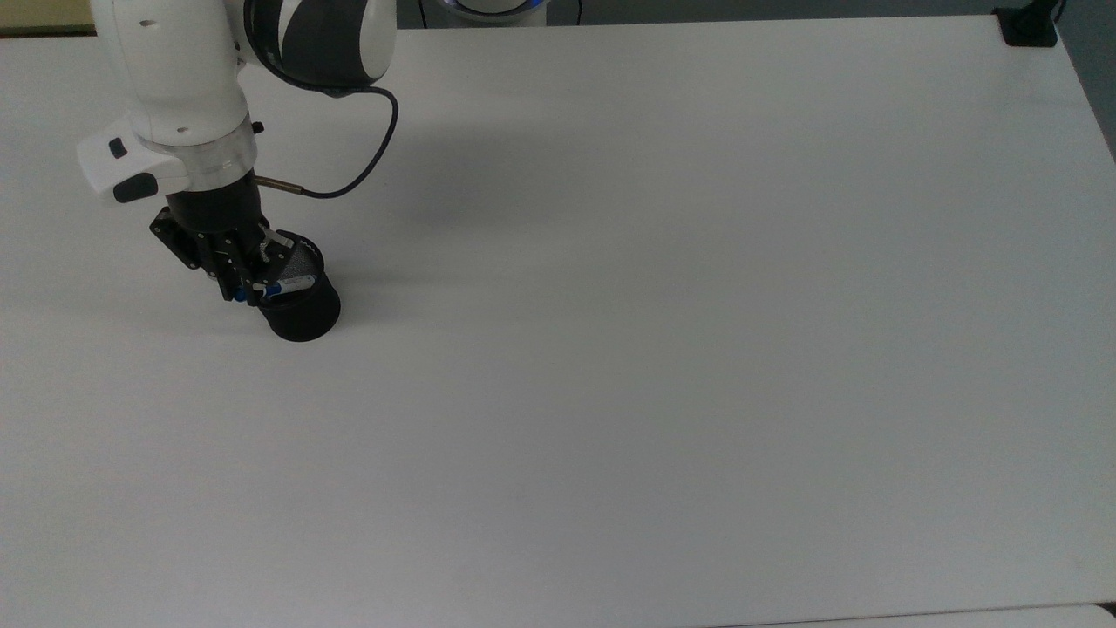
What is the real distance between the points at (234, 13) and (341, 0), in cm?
8.6
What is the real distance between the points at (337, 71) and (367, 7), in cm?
5.2
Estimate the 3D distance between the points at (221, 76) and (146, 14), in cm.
6.8
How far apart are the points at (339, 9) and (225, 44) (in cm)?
8.4
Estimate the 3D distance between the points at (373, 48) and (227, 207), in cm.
18.6
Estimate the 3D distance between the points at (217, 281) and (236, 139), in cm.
20.2
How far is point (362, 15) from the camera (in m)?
0.571
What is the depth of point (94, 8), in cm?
50.7
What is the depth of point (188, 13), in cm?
51.4
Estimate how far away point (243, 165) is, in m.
0.628
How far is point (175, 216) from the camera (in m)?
0.657
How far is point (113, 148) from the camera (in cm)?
59.3
